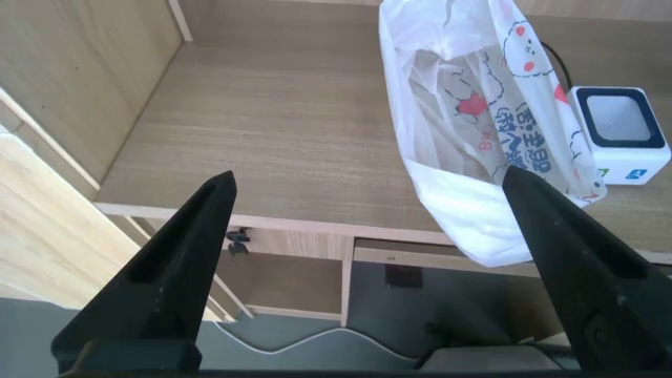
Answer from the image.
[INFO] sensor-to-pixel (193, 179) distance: 42.5 cm.
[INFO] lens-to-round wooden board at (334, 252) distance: Not in view.
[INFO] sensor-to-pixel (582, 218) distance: 9.6 cm.
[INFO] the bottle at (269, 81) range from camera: Not in the image.
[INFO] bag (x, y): (473, 125)
